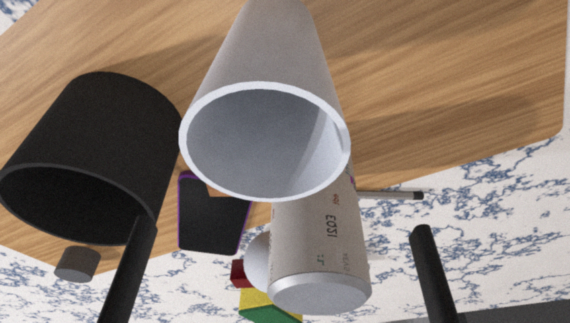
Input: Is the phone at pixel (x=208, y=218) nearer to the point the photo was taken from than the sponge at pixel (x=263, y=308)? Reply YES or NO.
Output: YES
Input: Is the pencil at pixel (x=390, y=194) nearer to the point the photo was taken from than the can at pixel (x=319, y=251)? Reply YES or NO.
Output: NO
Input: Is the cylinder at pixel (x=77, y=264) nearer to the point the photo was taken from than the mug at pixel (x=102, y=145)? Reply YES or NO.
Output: NO
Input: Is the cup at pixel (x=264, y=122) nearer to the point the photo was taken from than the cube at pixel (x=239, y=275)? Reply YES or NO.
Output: YES
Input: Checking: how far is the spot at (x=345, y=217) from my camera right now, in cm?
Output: 21.4
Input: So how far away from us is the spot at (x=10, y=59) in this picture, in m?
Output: 0.222
